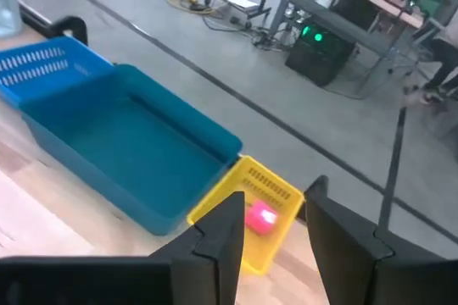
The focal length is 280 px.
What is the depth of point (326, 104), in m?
2.506
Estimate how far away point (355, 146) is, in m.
2.224
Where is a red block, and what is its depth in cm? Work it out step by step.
Location: (262, 217)
Opposite edges: (252, 231), (269, 206)
Span in pixels = √((269 - 252)² + (231 - 206)²) = 30 px
Real span ≈ 4.4 cm
Distance = focal length × real span / span in pixels = 280 × 4.4 / 30 = 41.1 cm
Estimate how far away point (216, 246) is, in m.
0.063
